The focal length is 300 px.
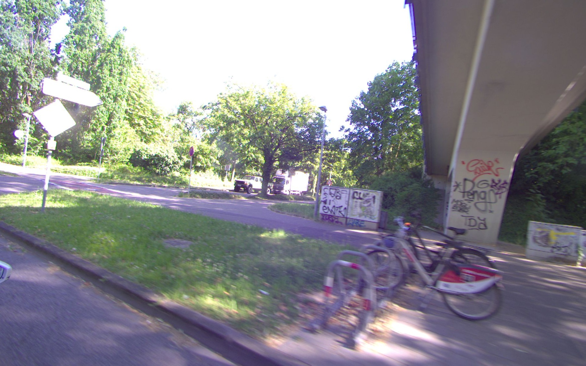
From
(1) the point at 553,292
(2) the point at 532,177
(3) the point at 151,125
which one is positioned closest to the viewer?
(1) the point at 553,292

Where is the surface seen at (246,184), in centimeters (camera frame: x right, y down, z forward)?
(-553, -80, 3452)

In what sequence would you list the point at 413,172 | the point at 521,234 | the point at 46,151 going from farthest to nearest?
1. the point at 46,151
2. the point at 413,172
3. the point at 521,234

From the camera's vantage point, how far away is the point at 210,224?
316 inches

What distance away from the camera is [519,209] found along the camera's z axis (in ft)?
52.6

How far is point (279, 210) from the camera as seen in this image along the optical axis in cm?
1447

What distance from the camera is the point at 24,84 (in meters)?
28.7

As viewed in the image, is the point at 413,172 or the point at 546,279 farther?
the point at 413,172

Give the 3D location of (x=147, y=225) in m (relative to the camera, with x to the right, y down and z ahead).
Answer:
(-3.15, 0.70, 6.46)

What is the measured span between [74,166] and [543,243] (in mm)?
32176

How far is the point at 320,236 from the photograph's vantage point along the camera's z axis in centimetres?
866

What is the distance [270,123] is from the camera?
28.0 metres

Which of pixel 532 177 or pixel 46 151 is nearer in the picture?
pixel 532 177

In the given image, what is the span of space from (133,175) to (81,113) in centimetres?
821

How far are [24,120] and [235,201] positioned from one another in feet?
88.7

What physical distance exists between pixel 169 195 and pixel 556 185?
22245mm

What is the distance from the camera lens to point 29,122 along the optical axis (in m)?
26.7

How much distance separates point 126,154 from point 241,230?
30.0 m

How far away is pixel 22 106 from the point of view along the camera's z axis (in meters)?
28.9

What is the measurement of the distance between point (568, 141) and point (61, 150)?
42753 mm

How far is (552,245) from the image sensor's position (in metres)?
8.54

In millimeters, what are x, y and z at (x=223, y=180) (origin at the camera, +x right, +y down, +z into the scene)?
(-9909, -1471, 42130)
